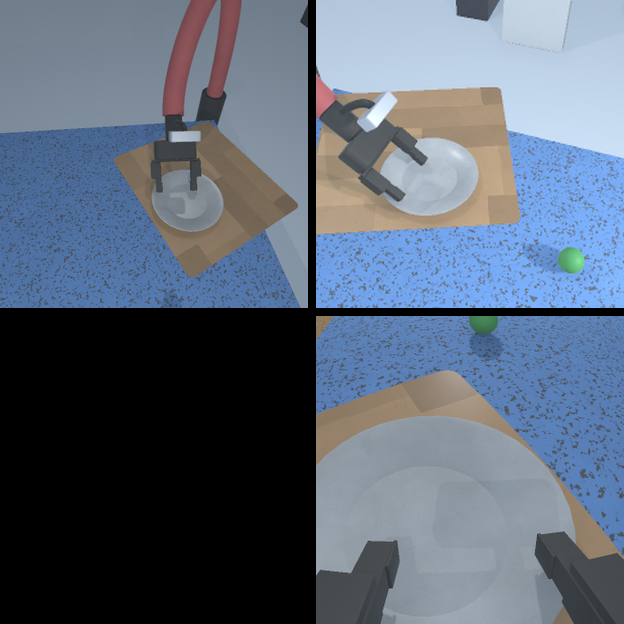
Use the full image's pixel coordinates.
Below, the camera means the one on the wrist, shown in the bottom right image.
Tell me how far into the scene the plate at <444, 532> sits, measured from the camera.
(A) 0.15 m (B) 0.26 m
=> A
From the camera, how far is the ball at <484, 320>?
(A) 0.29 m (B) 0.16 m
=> A
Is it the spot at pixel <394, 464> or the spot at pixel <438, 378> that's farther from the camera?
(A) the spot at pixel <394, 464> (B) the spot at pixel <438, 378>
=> B
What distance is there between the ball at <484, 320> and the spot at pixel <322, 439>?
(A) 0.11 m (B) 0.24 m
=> B
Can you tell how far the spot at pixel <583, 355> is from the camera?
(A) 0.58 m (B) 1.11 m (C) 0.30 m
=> C
